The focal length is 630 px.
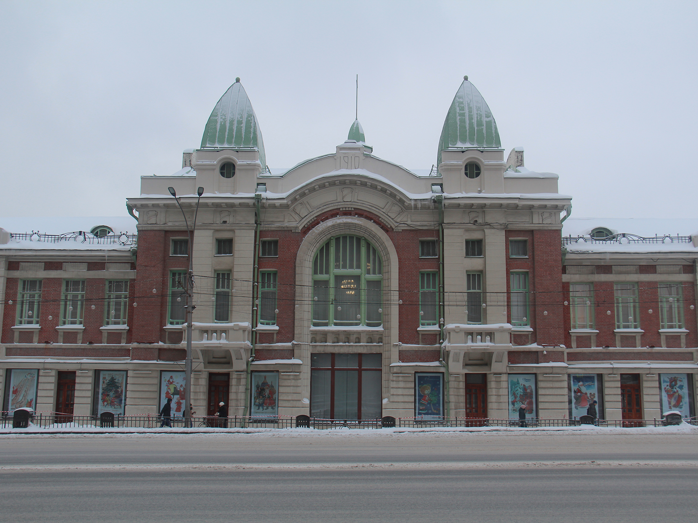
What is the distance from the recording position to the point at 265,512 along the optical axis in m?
11.1

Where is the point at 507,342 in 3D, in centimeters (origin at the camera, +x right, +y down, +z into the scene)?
(705, 359, 2814)

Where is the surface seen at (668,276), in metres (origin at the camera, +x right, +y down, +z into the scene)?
(15.64, 0.72, 31.13)

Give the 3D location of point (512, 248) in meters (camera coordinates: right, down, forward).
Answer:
(7.80, -0.61, 30.34)

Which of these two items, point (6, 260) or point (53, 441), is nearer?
point (53, 441)

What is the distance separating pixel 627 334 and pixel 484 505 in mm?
21805

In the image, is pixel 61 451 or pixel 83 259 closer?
pixel 61 451

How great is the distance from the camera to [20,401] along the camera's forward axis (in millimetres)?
30703

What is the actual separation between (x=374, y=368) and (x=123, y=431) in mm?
11475

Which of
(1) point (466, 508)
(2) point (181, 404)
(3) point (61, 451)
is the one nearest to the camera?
(1) point (466, 508)

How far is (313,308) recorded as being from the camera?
99.4ft

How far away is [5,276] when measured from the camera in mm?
31788

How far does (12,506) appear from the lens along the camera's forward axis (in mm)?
11558

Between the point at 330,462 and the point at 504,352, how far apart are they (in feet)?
47.1

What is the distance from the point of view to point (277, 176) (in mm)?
30901

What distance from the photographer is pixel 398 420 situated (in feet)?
93.3

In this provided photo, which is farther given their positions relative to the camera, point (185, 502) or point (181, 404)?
point (181, 404)

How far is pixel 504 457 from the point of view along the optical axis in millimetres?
17276

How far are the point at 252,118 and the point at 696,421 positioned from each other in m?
25.7

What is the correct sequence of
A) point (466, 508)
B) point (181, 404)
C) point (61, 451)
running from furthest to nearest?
point (181, 404), point (61, 451), point (466, 508)

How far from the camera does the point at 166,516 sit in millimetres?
10880

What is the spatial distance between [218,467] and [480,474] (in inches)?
242

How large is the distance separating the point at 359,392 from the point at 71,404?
46.4ft
